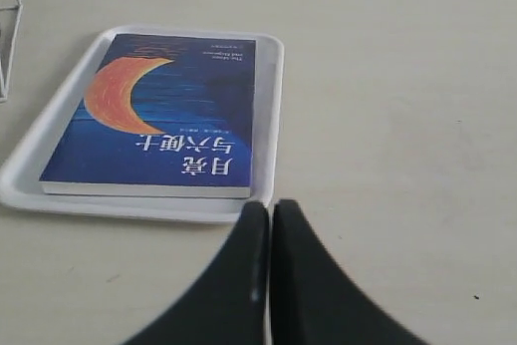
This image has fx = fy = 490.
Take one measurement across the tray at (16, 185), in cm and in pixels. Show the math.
Physical size ≈ 19.5 cm
Opposite edges: (40, 114), (277, 132)
Size in the image = √((277 - 40)² + (132 - 114)²) = 238 px
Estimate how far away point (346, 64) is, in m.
0.51
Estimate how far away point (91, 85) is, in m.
0.44
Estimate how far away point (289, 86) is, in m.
0.47
